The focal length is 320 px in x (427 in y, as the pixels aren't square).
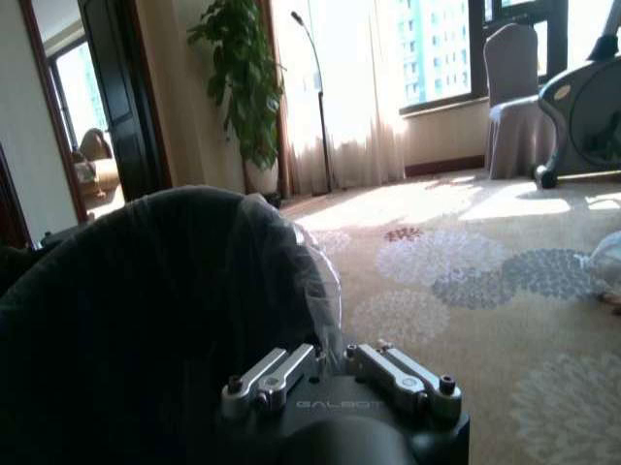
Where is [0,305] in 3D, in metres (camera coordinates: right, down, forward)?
(-0.182, 0.029, 0.183)

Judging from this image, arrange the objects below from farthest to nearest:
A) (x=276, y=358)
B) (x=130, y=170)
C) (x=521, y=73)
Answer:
(x=130, y=170) > (x=521, y=73) > (x=276, y=358)

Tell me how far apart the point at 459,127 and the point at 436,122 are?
21.3 centimetres

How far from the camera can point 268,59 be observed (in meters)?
3.00

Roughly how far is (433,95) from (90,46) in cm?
343.7

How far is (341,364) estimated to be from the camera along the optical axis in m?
0.18

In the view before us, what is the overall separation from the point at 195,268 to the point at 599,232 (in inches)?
65.90

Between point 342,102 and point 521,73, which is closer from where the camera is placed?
point 521,73

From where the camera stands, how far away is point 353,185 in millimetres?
3404

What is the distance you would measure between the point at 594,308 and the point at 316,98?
2.90 metres

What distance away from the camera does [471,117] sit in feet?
9.54

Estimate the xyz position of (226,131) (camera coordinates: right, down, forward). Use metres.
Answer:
(-0.906, -0.835, 3.268)

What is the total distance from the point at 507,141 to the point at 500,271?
5.138 ft

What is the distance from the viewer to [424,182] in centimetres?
287.5

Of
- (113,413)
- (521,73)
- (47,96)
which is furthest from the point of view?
(521,73)

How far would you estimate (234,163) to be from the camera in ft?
11.19

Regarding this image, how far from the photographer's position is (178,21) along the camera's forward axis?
2803mm

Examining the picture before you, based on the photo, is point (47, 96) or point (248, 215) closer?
point (248, 215)

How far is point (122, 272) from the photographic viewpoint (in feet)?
0.70

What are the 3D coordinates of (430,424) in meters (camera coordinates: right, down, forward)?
(0.044, 0.053, 0.120)

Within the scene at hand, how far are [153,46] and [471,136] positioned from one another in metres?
3.02

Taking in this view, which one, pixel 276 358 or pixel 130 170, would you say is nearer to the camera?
pixel 276 358

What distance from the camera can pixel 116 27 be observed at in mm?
2906
